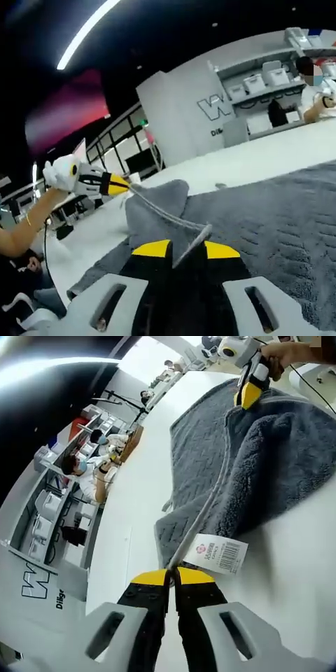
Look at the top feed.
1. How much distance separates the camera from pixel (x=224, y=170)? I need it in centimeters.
Somewhere near 50.6 cm.
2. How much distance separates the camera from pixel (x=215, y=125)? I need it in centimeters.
Somewhere near 251.5 cm.
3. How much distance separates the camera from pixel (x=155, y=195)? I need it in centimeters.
Somewhere near 31.1 cm.
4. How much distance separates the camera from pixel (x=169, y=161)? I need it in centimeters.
Somewhere near 306.0 cm.
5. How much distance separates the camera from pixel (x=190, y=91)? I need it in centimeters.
Somewhere near 255.8 cm.
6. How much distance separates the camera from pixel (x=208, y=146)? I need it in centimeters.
Somewhere near 267.1 cm.
